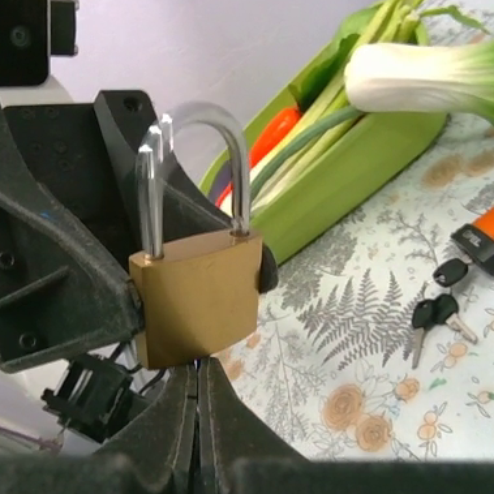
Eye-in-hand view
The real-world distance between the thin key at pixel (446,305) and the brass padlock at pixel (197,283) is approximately 298 millimeters.
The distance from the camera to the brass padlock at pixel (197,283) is 129 millimeters.
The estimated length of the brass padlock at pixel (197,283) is 63 millimeters.
